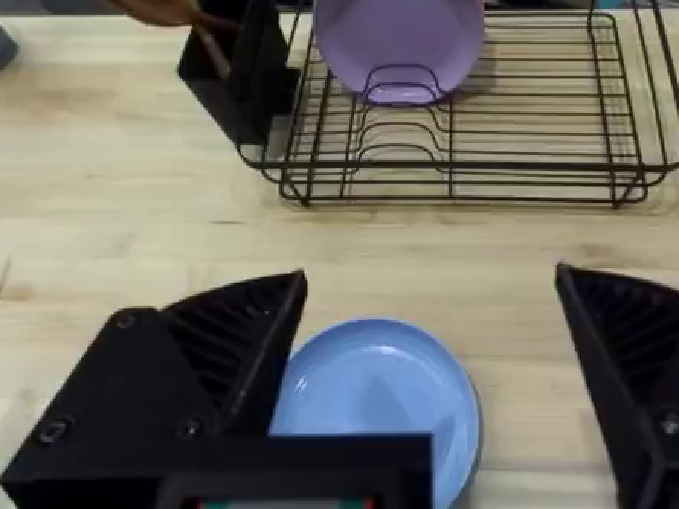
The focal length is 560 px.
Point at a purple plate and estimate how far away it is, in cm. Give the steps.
Position in the image: (397, 6)
Edges: (316, 32), (484, 32)
Size in pixels = 484 - 316 = 168 px
True size ≈ 17.5 cm
Distance from the camera = focal length × true size / size in pixels = 560 × 17.5 / 168 = 58.3 cm
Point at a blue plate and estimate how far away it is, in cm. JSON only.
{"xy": [377, 380], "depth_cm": 48.7}
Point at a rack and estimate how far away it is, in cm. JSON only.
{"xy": [557, 128], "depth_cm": 61.2}
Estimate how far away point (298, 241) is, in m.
0.560
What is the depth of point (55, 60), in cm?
70.3
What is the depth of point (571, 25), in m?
0.690
